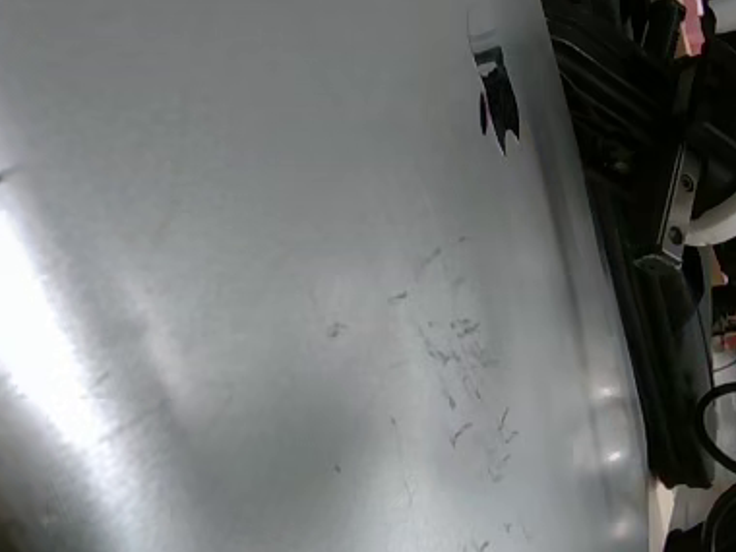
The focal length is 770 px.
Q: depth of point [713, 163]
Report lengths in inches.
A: 9.2 in
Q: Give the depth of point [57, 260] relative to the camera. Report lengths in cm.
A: 7.0 cm
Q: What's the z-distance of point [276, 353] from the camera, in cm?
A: 8.5 cm
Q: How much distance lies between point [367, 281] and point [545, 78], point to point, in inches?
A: 6.0 in
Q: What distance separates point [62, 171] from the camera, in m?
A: 0.072 m
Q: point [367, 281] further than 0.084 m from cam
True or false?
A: True
